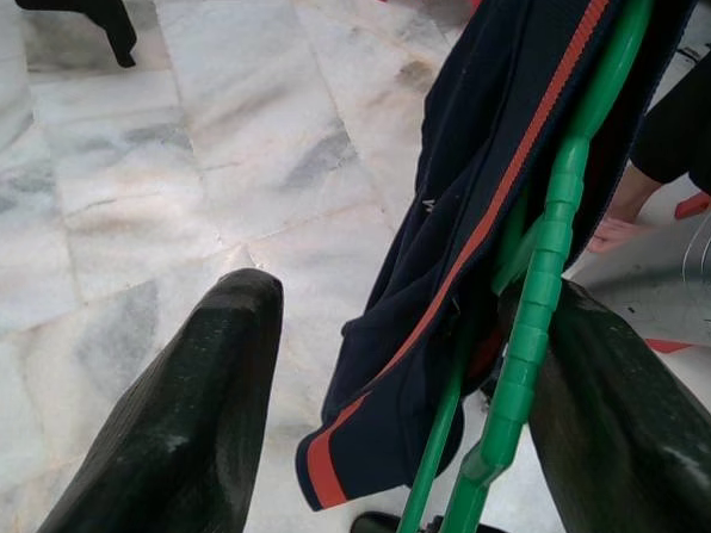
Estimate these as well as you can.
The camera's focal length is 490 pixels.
(1) Estimate how far from the lens the surface at (2, 113) is. Give it in centimetres. Roughly is fine. Number only.
Solution: 102
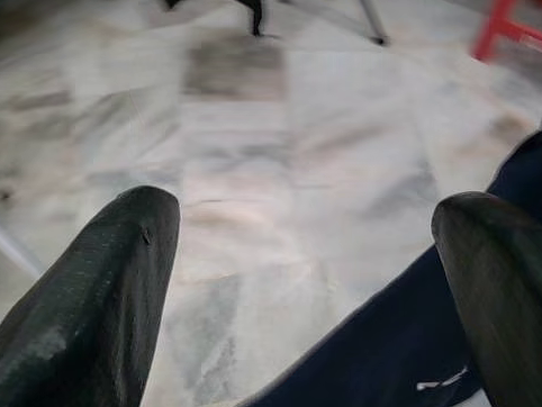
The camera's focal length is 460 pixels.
(2) Estimate how far from the lens the surface at (432, 160) is. Give it in centimetres. Roughly is fine. Number only.
Solution: 104
